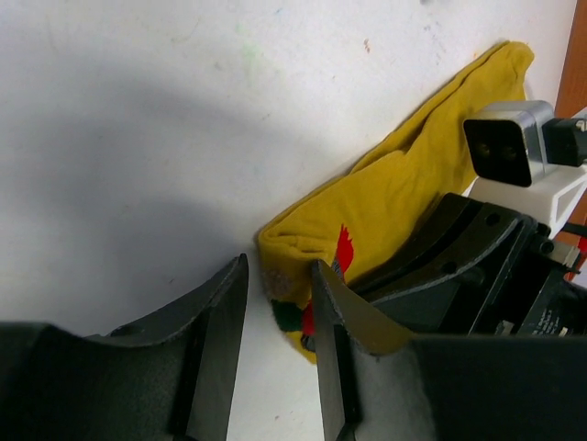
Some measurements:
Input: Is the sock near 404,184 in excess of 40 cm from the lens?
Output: no
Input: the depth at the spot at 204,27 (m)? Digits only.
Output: 0.113
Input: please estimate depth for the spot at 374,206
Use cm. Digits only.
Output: 18.5
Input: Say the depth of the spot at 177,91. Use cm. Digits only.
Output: 11.3
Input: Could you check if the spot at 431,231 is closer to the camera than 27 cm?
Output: yes
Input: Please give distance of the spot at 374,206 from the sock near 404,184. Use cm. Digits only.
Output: 2.5
